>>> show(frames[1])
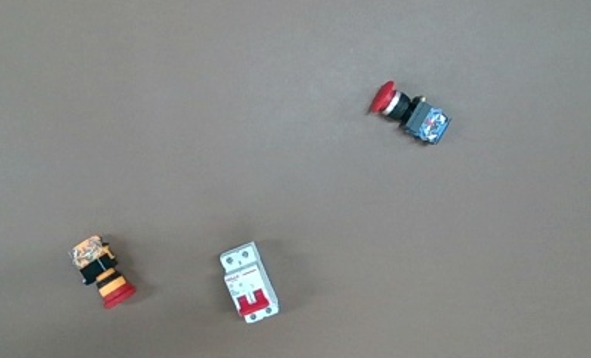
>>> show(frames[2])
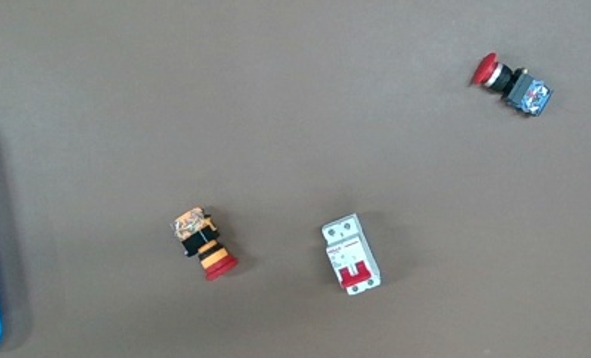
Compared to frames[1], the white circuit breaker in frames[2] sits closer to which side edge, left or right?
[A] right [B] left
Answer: A
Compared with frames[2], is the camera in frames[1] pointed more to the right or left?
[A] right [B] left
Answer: A
